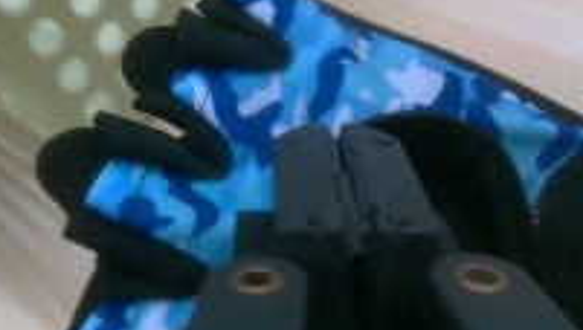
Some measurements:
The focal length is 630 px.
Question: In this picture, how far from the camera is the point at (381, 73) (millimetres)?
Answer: 133mm

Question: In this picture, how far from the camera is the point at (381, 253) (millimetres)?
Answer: 76mm

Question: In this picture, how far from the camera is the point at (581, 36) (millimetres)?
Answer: 188mm

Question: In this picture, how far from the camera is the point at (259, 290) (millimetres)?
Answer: 69mm

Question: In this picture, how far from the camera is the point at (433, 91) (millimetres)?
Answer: 127mm

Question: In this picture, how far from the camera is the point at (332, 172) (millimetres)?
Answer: 92mm

